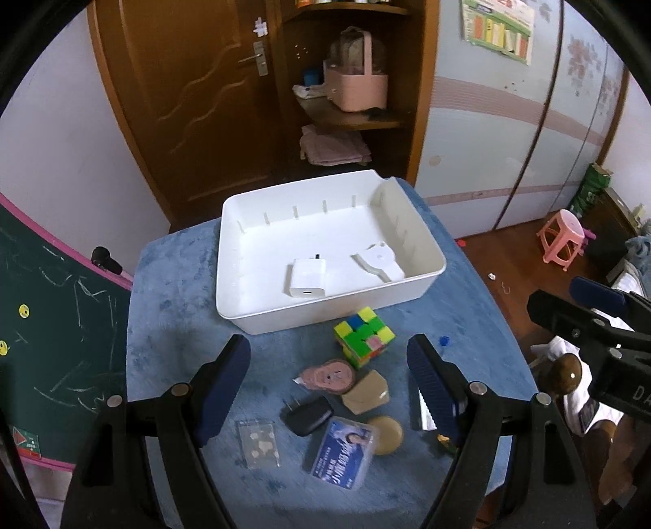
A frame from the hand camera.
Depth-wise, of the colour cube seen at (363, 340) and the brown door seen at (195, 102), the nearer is the colour cube.
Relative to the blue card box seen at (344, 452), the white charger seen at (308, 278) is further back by 5.8 inches.
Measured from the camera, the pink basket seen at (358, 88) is 26.0 inches away.
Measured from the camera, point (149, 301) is 15.5 inches away.
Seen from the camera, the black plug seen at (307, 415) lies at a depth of 10.6 inches.
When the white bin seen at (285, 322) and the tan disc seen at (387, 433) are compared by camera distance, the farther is the white bin.
